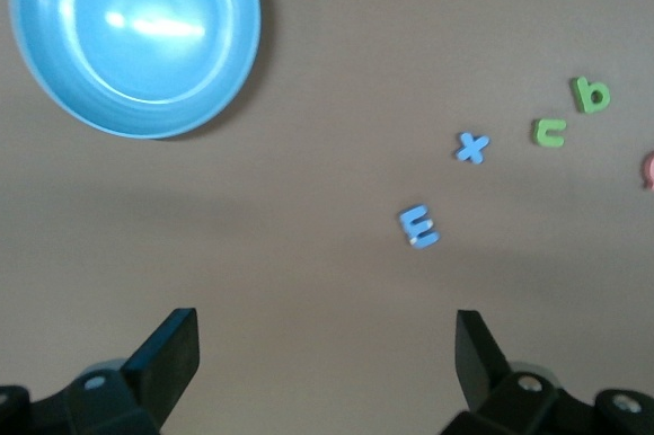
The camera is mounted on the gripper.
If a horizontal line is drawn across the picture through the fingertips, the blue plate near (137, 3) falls above it.
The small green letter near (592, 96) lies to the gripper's right.
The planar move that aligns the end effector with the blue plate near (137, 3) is 17.3 centimeters left and 18.3 centimeters up.
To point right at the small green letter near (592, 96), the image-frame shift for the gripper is up.
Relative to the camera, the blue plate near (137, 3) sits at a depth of 36.4 centimeters.
